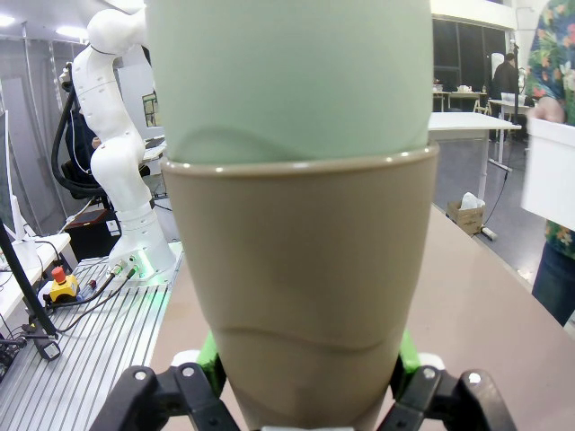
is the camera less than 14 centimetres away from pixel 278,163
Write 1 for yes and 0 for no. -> 1
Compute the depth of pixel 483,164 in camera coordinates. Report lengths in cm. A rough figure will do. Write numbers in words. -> two hundred ten centimetres
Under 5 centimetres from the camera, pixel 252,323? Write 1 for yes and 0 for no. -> 0
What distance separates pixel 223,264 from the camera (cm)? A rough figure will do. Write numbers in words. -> seven centimetres
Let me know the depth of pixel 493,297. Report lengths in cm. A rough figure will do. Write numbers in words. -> forty-three centimetres
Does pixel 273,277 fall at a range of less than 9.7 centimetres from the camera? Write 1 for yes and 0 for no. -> 1
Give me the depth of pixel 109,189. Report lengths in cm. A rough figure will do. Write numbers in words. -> seventy-one centimetres
